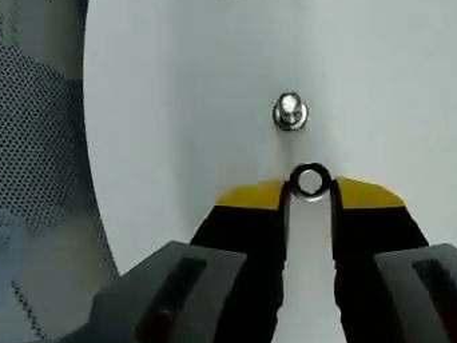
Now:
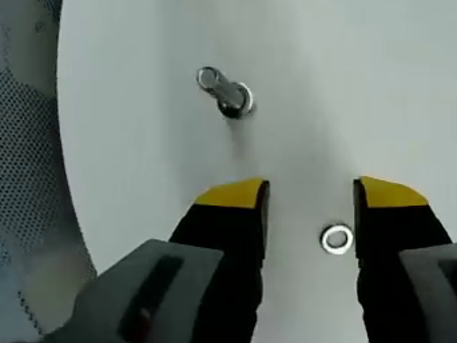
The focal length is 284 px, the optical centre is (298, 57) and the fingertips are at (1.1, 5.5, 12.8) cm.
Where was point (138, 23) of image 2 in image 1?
[177, 19]
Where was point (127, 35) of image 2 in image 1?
[164, 31]
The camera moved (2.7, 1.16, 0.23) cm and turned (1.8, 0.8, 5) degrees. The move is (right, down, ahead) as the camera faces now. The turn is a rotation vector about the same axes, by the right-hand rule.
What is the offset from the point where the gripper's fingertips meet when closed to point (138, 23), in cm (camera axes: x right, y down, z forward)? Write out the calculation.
Same point in image 1: (177, 19)
Lens distortion: too large to triangulate
Depth: about 17.6 cm
Right of the camera: about -11.3 cm
Down from the camera: about -2.4 cm
From the fingertips = (right, down, depth) - fingertips = (-11.3, -2.4, 17.6) - (1.1, 5.5, 12.8) = (-12.4, -7.9, 4.8) cm
If I closed now, would that point be between the fingertips? no
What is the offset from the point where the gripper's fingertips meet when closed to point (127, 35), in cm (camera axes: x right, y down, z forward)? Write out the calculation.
Same point in image 1: (164, 31)
Lens distortion: too large to triangulate
Depth: about 17.3 cm
Right of the camera: about -12.0 cm
Down from the camera: about -1.5 cm
From the fingertips = (right, down, depth) - fingertips = (-12.0, -1.5, 17.3) - (1.1, 5.5, 12.8) = (-13.1, -7.0, 4.5) cm
If I closed now, would that point be between the fingertips? no
